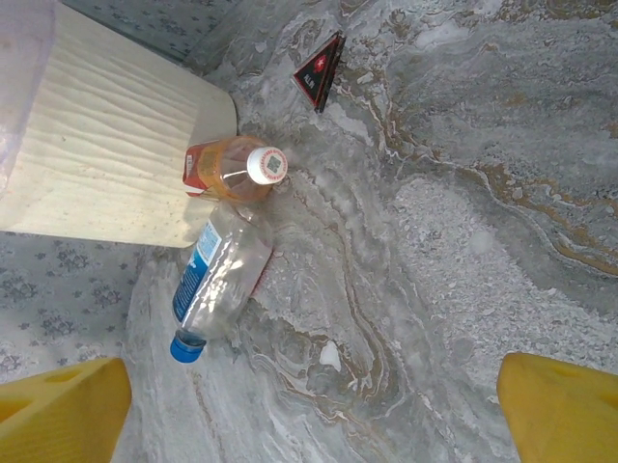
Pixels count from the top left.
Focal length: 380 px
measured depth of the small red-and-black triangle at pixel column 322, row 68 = 31.5 cm
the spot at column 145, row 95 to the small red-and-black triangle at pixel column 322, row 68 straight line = 18.3 cm
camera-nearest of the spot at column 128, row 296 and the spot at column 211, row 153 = the spot at column 211, row 153
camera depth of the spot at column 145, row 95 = 37.2 cm
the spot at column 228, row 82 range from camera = 49.6 cm
